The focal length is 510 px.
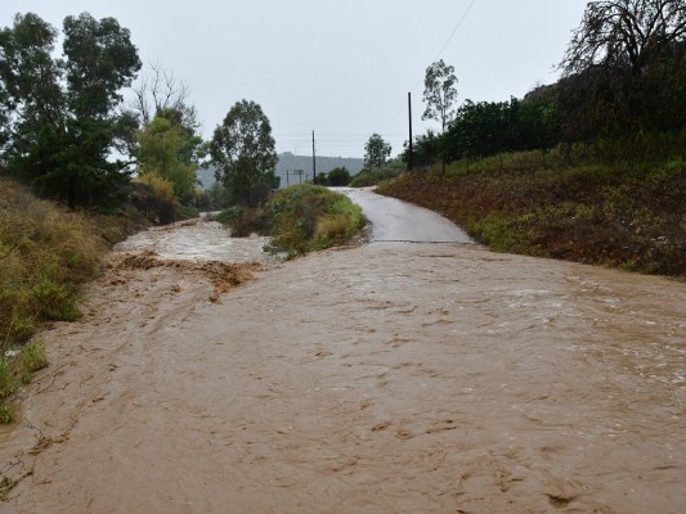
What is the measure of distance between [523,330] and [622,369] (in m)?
1.64

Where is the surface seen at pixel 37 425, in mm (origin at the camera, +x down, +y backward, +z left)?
(1761, -5194, 3174)

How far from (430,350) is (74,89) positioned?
4018 cm

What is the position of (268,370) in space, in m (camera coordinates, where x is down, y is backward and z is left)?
(1.45, -6.44, 0.95)

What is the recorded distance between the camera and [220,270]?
14.4 metres

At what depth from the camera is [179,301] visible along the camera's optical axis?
10738 mm

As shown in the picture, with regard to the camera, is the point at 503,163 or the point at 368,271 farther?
the point at 503,163

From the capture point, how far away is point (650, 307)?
817 cm

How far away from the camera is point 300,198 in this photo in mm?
28952

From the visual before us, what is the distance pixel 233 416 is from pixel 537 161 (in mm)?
21655

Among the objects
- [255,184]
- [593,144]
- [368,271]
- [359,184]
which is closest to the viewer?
[368,271]

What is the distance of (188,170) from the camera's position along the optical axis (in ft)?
140

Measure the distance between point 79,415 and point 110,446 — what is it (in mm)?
972

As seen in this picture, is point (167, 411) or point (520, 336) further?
point (520, 336)

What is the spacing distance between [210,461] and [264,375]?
197cm

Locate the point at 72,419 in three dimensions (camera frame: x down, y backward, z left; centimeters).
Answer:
(173, -531, 287)

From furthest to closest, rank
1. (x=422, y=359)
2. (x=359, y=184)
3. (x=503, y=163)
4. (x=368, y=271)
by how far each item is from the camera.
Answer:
(x=359, y=184)
(x=503, y=163)
(x=368, y=271)
(x=422, y=359)

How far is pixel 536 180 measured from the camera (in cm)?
1964

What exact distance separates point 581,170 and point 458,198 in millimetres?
5482

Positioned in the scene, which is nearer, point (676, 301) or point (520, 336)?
point (520, 336)

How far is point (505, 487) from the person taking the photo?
3.69 m

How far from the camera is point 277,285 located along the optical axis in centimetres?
1205

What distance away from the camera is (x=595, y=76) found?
18.0 metres
